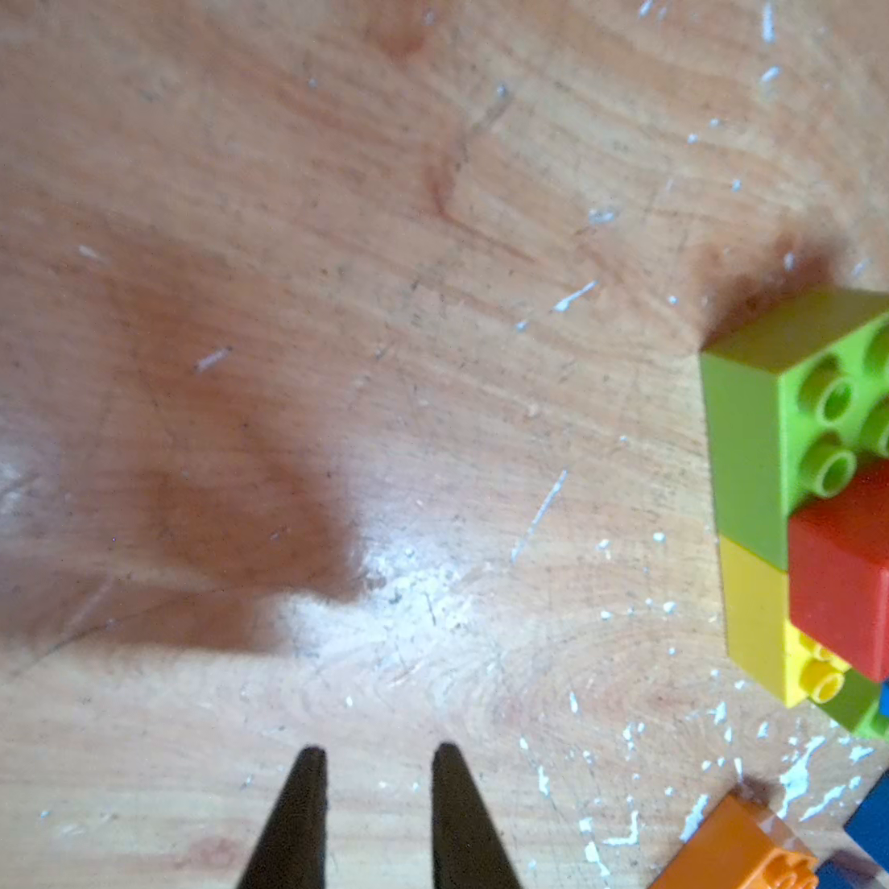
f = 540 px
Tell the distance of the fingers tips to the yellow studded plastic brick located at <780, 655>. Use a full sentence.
The yellow studded plastic brick located at <780, 655> sits 11.5 cm from the gripper's fingertips.

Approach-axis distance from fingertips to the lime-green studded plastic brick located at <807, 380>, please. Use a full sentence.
The along-axis distance from the fingertips to the lime-green studded plastic brick located at <807, 380> works out to 3.9 cm.

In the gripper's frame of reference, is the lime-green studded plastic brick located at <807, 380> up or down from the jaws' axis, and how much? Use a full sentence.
The gripper's vertical error to the lime-green studded plastic brick located at <807, 380>, expressed in its own frame, is 5.5 cm up.

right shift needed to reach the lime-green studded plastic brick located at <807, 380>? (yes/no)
Yes

